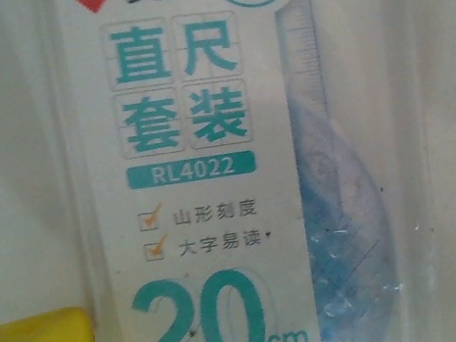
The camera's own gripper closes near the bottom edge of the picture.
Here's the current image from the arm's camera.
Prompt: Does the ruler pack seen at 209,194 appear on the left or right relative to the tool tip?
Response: left

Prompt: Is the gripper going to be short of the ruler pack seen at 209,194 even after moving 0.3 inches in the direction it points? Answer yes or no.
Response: yes

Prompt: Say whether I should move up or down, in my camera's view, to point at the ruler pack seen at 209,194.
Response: up

